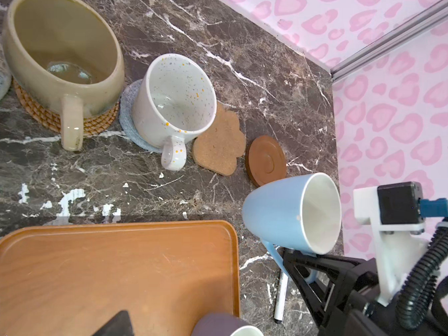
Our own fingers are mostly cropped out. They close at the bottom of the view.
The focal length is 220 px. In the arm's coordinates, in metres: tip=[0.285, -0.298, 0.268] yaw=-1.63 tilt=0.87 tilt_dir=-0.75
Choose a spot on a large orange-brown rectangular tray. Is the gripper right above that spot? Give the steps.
Large orange-brown rectangular tray: at (64, 274)
Spot straight below the gripper: (116, 265)
Error right in the picture ≈ -0.055 m
Error up in the picture ≈ -0.005 m
Picture right, in the arm's axes = (cos(yaw), sin(yaw)) = (cos(-1.63), sin(-1.63)) = (-0.059, -0.998)
Picture up, in the arm's axes = (-sin(yaw), cos(yaw)) = (0.998, -0.059)
Move = error right × picture right + error up × picture up = -0.055 × (-0.059, -0.998) + (-0.005) × (0.998, -0.059) = (-0.002, 0.055) m
Target = tip + move = (0.285, -0.298) + (-0.002, 0.055) = (0.283, -0.243) m
Distance to move = √((-0.002)² + 0.055²) = 0.055 m
Lined up (within 0.02 m)? 0.055 ≥ 0.02, so no
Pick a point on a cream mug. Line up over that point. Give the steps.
Cream mug: at (62, 50)
Spot straight below the gripper: (116, 265)
Error right in the picture ≈ -0.080 m
Error up in the picture ≈ 0.238 m
Picture right, in the arm's axes = (cos(yaw), sin(yaw)) = (cos(-1.63), sin(-1.63)) = (-0.059, -0.998)
Picture up, in the arm's axes = (-sin(yaw), cos(yaw)) = (0.998, -0.059)
Move = error right × picture right + error up × picture up = -0.080 × (-0.059, -0.998) + 0.238 × (0.998, -0.059) = (0.242, 0.066) m
Target = tip + move = (0.285, -0.298) + (0.242, 0.066) = (0.527, -0.232) m
Distance to move = √(0.242² + 0.066²) = 0.251 m
Lined up before moving (within 0.02 m)? 0.251 ≥ 0.02, so no
